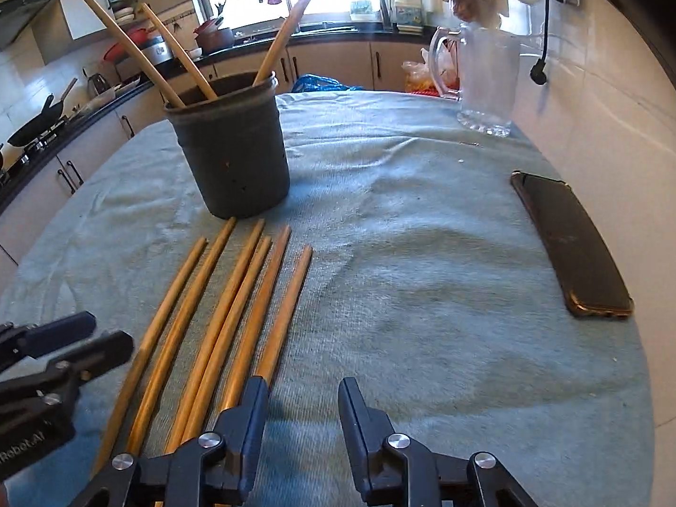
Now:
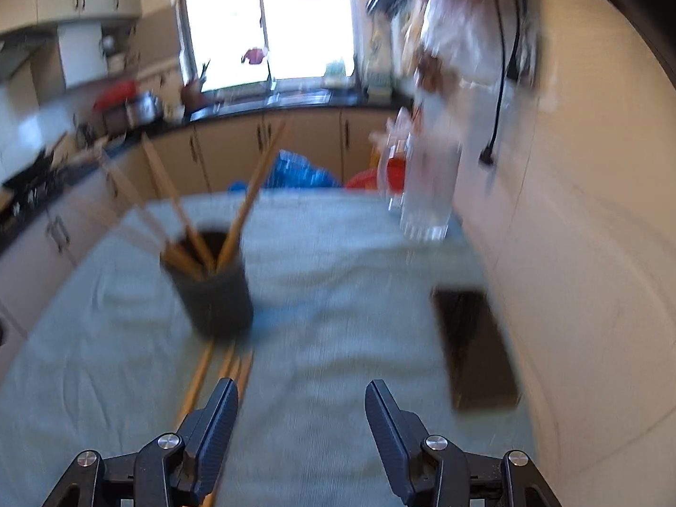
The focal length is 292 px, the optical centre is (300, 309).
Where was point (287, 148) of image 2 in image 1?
[315, 73]
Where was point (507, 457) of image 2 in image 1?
on the gripper
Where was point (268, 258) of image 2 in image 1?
[305, 138]
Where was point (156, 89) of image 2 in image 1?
[170, 34]
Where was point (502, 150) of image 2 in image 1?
[554, 67]
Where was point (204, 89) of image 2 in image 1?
[221, 27]
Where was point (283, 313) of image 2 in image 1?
[330, 183]
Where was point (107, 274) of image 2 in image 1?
[111, 181]
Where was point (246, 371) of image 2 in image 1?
[281, 246]
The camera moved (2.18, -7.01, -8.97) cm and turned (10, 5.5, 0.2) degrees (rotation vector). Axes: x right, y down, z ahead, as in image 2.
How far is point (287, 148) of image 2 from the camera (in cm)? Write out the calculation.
Match in image 1: (315, 73)
Lens distortion: too large to triangulate
Estimated depth: about 128.9 cm
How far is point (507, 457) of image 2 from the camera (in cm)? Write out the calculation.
Match in image 1: it moves with the camera, so can't triangulate
Estimated depth: about 6.2 cm
